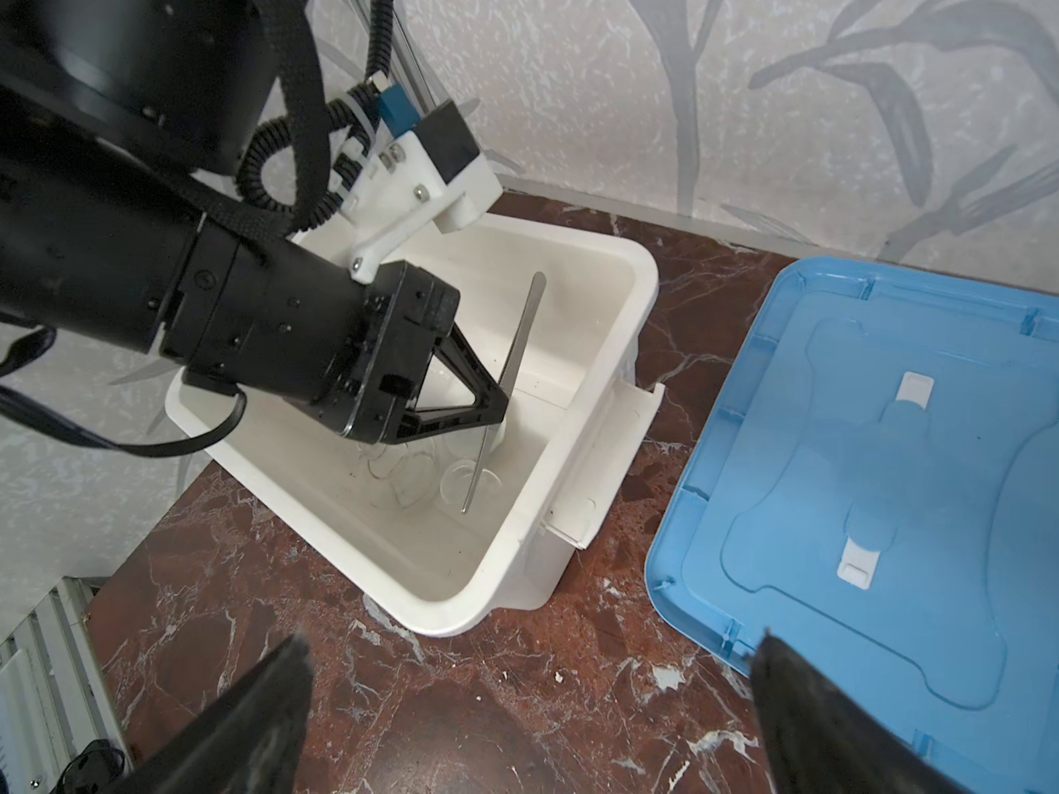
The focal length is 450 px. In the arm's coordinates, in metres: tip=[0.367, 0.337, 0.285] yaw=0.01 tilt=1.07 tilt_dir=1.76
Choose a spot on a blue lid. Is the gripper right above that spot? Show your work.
Blue lid: pixel (915, 514)
Spot straight below the gripper: (645, 690)
Offset right in the picture ≈ 0.198 m
Offset up in the picture ≈ 0.093 m
Picture right, in the arm's axes = (cos(yaw), sin(yaw)) = (cos(0.01), sin(0.01)) = (1.000, 0.010)
Picture up, in the arm's axes = (-sin(yaw), cos(yaw)) = (-0.010, 1.000)
Move = offset right × picture right + offset up × picture up = 0.198 × (1.000, 0.010) + 0.093 × (-0.010, 1.000) = (0.197, 0.095) m
Target = tip + move = (0.367, 0.337) + (0.197, 0.095) = (0.564, 0.432) m
Length of the move = √(0.197² + 0.095²) = 0.219 m
Lined up (within 0.02 m)? 0.219 ≥ 0.02, so no
